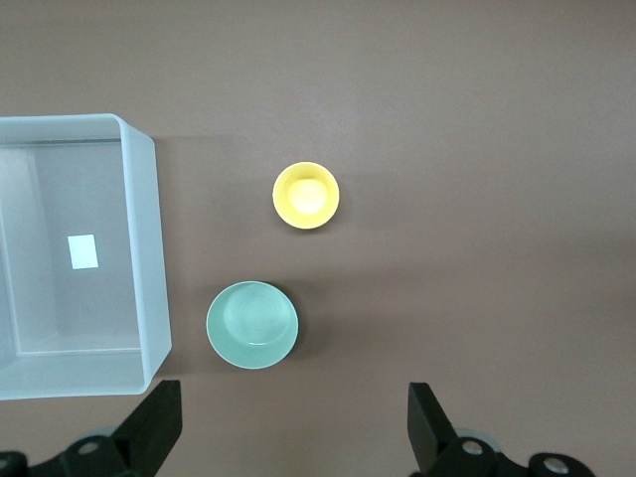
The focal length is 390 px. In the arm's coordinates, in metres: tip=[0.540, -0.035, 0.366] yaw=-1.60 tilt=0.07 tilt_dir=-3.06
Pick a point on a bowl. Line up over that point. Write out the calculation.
Bowl: at (306, 196)
Going straight down, the gripper lands at: (311, 246)
Error right in the image ≈ -0.006 m
Error up in the image ≈ 0.068 m
Image right, in the arm's axes = (cos(yaw), sin(yaw)) = (cos(-1.60), sin(-1.60)) = (-0.029, -1.000)
Image up, in the arm's axes = (-sin(yaw), cos(yaw)) = (1.000, -0.029)
Move = error right × image right + error up × image up = -0.006 × (-0.029, -1.000) + 0.068 × (1.000, -0.029) = (0.068, 0.004) m
Goal = tip + move = (0.540, -0.035) + (0.068, 0.004) = (0.608, -0.031) m
Distance to move = √(0.068² + 0.004²) = 0.068 m
Lined up before the move (within 0.02 m)? 0.068 ≥ 0.02, so no
